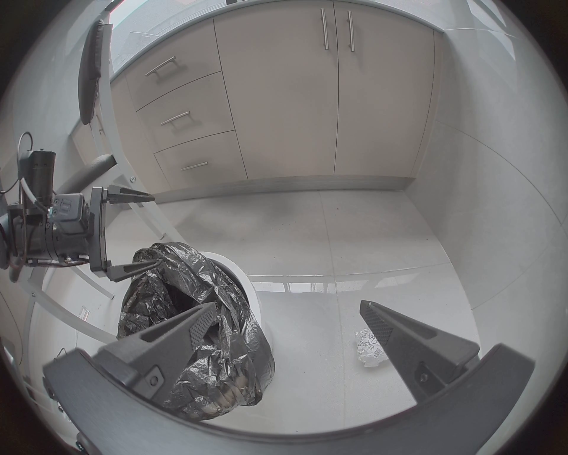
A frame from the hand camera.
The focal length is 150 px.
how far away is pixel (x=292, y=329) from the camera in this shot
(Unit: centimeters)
Roughly 34.6 centimeters.
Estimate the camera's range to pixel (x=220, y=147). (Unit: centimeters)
Roughly 55.9 centimeters.
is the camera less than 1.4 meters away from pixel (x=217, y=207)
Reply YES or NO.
YES.
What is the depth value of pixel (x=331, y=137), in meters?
Roughly 0.514 meters.
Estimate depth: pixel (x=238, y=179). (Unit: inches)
Roughly 26.5 inches.
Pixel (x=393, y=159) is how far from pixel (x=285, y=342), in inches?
Roughly 30.2 inches.
